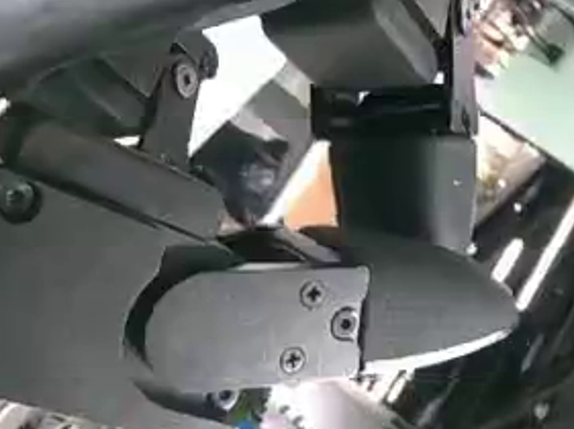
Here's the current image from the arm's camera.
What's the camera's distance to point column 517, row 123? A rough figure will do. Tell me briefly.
About 1.4 meters.

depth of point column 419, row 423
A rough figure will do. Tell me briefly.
About 5.3 meters from the camera.

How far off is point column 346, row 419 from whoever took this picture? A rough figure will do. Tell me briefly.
The camera is 5.4 meters from point column 346, row 419.

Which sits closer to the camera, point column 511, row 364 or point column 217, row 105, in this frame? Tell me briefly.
Point column 217, row 105 sits closer.

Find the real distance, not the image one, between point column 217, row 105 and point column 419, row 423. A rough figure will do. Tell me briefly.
Approximately 4.8 meters.

